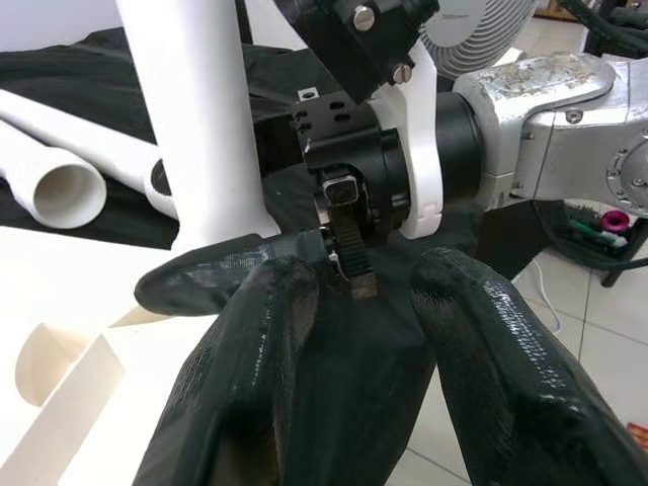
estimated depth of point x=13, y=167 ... 0.288 metres
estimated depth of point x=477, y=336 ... 0.066 metres
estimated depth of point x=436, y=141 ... 0.151 metres
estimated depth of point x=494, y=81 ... 0.152 metres
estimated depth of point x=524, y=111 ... 0.146 metres
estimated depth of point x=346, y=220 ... 0.150 metres
